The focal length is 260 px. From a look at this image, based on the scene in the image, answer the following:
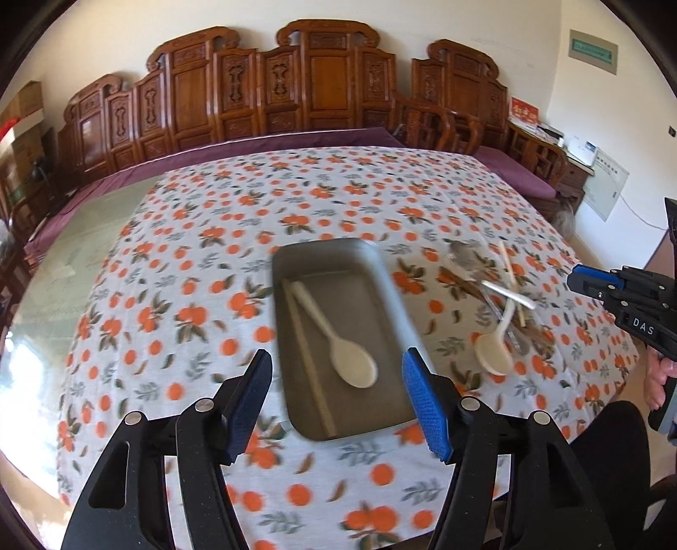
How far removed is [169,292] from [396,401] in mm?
319

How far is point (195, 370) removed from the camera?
0.24 m

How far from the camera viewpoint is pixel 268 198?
0.46 m

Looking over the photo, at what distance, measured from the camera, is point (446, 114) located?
0.71 m

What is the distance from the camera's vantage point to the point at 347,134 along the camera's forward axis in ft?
3.58

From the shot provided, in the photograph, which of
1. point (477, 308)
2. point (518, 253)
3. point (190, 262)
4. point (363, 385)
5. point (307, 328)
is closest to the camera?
point (363, 385)

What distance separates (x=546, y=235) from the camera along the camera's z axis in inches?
17.95

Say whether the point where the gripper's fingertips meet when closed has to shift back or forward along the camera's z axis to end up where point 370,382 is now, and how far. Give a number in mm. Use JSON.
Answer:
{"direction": "forward", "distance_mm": 113}

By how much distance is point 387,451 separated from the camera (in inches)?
7.88

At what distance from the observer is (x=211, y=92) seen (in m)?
0.91

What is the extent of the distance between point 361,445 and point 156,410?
21.4 cm

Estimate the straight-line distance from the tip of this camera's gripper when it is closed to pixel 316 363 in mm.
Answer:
134

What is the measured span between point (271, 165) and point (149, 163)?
3.239 ft

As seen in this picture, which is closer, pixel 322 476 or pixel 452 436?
pixel 452 436

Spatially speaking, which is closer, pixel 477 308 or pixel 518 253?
pixel 477 308

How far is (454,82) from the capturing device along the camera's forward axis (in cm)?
104.6

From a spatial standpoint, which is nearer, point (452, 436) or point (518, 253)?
point (452, 436)

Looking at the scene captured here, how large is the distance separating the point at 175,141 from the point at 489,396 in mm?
1566

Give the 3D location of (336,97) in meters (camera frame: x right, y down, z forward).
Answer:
(-0.009, -0.963, 1.064)

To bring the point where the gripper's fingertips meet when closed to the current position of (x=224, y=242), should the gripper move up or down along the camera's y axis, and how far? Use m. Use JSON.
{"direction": "up", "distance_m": 0.106}

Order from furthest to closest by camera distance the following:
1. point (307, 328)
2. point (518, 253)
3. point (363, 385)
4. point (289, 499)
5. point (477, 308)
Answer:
1. point (518, 253)
2. point (477, 308)
3. point (307, 328)
4. point (363, 385)
5. point (289, 499)

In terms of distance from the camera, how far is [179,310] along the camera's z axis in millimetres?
290

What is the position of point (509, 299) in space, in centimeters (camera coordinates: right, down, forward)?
(22.8, 1.5, 29.1)

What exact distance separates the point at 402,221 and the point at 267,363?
37.8 centimetres

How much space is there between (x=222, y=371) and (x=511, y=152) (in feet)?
6.07

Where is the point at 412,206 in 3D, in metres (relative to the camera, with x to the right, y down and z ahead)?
(0.142, -0.155, 0.465)

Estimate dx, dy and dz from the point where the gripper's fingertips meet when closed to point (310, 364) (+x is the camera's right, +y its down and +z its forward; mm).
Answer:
(-27, 43, 124)
